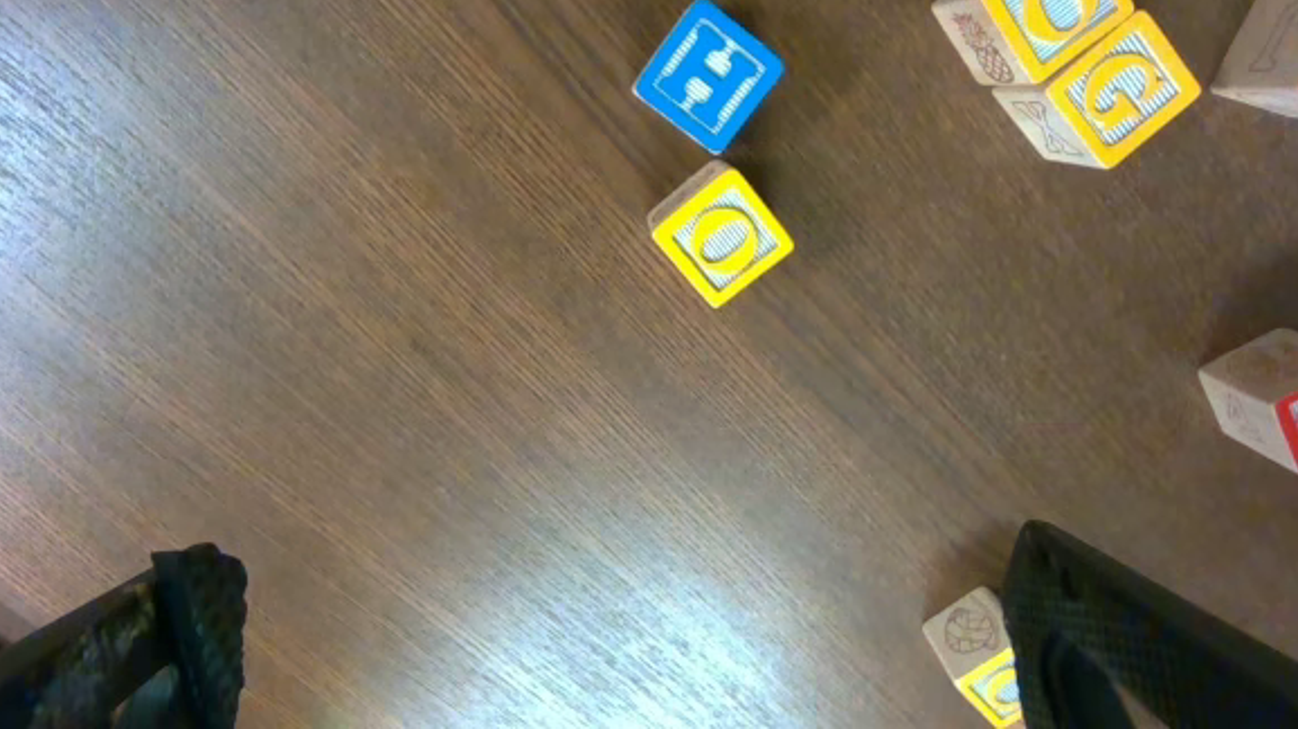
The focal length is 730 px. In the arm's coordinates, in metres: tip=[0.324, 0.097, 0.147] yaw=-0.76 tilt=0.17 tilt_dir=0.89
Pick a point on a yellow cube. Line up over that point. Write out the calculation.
Yellow cube: pixel (718, 232)
Where the gripper would land: (607, 292)
Gap right in the picture ≈ 0.032 m
Gap up in the picture ≈ 0.026 m
Picture right, in the arm's axes = (cos(yaw), sin(yaw)) = (cos(-0.76), sin(-0.76)) = (0.725, -0.689)
Picture up, in the arm's axes = (-sin(yaw), cos(yaw)) = (0.689, 0.725)
Move = gap right × picture right + gap up × picture up = 0.032 × (0.725, -0.689) + 0.026 × (0.689, 0.725) = (0.041, -0.003) m
New position = tip + move = (0.324, 0.097) + (0.041, -0.003) = (0.365, 0.094) m
Distance to move = √(0.041² + (-0.003)²) = 0.041 m
Already lined up (within 0.02 m)? 0.041 ≥ 0.02, so no
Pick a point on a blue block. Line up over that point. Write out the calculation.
Blue block: pixel (714, 73)
Where the gripper would land: (607, 292)
Gap right in the picture ≈ 0.028 m
Gap up in the picture ≈ 0.069 m
Picture right, in the arm's axes = (cos(yaw), sin(yaw)) = (cos(-0.76), sin(-0.76)) = (0.725, -0.689)
Picture up, in the arm's axes = (-sin(yaw), cos(yaw)) = (0.689, 0.725)
Move = gap right × picture right + gap up × picture up = 0.028 × (0.725, -0.689) + 0.069 × (0.689, 0.725) = (0.068, 0.031) m
New position = tip + move = (0.324, 0.097) + (0.068, 0.031) = (0.392, 0.128) m
Distance to move = √(0.068² + 0.031²) = 0.075 m
Already lined up (within 0.02 m)? 0.075 ≥ 0.02, so no
